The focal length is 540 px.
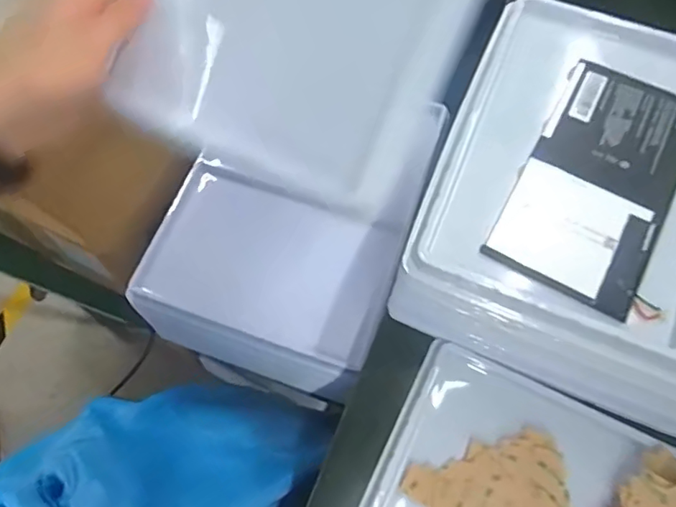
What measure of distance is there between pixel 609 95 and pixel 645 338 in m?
0.17

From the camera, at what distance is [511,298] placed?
1.073 feet

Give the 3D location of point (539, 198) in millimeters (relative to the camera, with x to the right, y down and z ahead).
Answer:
(131, -36, 358)

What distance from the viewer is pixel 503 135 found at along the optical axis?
0.38 m

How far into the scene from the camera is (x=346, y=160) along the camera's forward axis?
55.9 centimetres

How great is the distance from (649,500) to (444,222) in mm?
231

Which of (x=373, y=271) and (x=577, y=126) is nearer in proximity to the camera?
(x=577, y=126)

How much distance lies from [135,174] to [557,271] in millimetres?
392

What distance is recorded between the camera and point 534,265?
0.34 meters

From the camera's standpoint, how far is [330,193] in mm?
571

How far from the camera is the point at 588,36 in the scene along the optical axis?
0.40m

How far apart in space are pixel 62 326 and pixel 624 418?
1.09 m

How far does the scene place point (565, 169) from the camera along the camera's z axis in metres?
0.37

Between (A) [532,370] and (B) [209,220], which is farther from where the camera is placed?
(B) [209,220]

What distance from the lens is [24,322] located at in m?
1.12

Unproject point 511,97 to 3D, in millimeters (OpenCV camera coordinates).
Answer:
(122, -110, 386)

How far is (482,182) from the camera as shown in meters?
0.36

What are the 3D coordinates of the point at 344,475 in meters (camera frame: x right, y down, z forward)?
(0.004, 0.160, 0.388)

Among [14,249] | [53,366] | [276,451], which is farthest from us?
[53,366]

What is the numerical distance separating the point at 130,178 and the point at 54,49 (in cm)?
21.5

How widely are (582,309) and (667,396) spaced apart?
0.08m

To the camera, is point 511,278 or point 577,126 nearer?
point 511,278

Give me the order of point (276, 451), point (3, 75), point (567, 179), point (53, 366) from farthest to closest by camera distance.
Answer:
point (53, 366)
point (276, 451)
point (567, 179)
point (3, 75)
